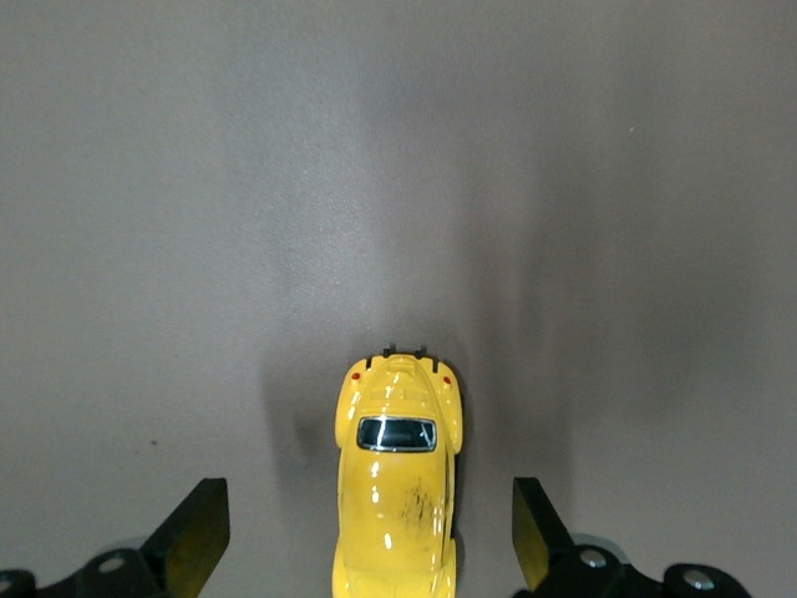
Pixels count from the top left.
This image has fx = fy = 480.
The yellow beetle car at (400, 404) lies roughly 0.03 meters from the fingertips.
